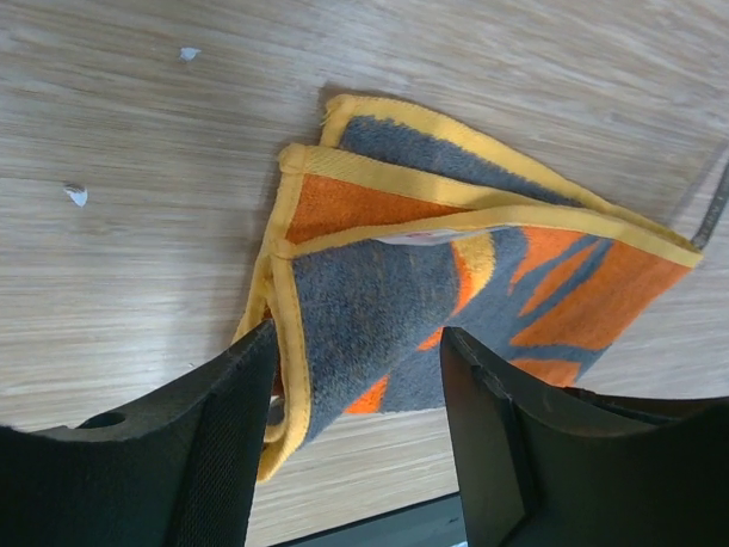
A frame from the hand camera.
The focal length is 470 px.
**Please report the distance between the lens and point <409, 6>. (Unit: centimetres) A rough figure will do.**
14

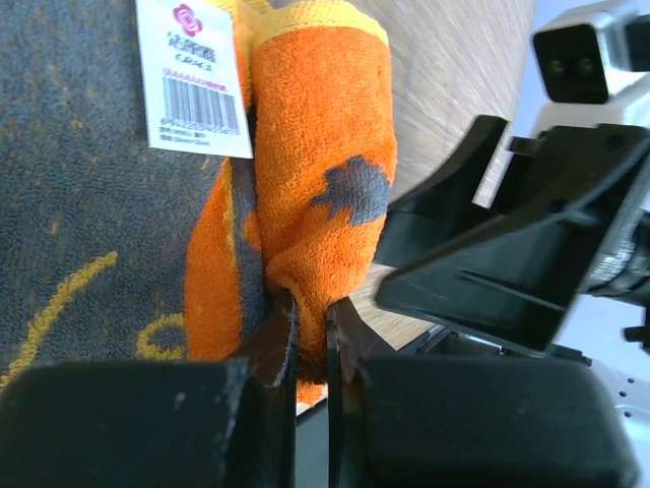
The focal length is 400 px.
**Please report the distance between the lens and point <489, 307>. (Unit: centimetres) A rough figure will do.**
18

